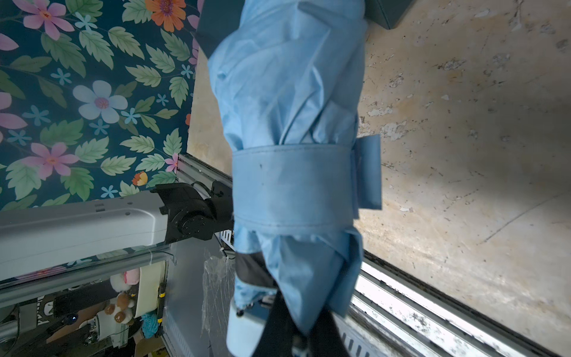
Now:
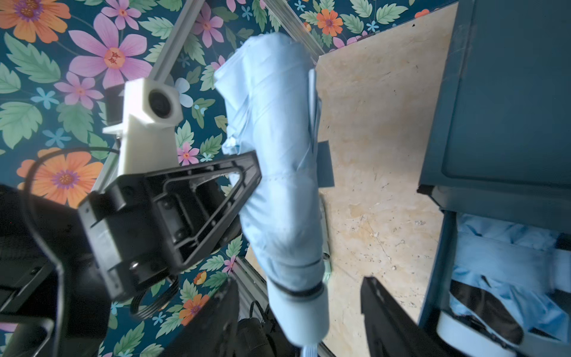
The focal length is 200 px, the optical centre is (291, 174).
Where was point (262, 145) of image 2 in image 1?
moved
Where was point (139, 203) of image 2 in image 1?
moved
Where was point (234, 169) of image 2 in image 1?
moved
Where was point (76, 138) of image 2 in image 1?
out of view
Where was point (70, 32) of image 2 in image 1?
out of view
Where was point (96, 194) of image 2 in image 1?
moved
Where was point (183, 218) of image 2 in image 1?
out of view
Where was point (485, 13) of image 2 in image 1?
out of view
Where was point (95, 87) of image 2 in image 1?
out of view
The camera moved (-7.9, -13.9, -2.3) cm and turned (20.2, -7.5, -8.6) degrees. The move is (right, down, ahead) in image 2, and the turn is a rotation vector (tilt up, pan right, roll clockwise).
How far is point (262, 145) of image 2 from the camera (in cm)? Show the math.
Match in image 1: it moved, so can't triangulate
Estimated depth ≈ 11.9 cm
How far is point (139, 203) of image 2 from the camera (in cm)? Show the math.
Match in image 1: it moved, so can't triangulate
Estimated depth ≈ 12.2 cm
